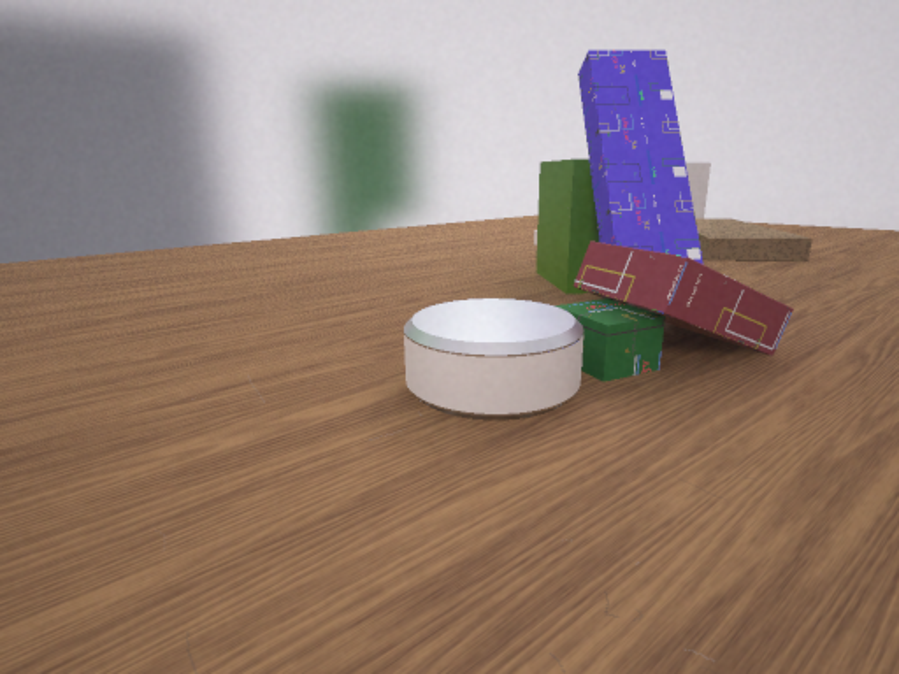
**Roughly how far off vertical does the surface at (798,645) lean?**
Approximately 90 deg.

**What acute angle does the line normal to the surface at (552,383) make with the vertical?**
Approximately 90 deg.

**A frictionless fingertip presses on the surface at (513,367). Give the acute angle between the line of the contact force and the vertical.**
Approximately 90 deg.

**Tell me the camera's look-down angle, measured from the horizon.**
Approximately 18 deg.

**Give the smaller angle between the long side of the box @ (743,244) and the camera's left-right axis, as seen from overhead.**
Approximately 80 deg.

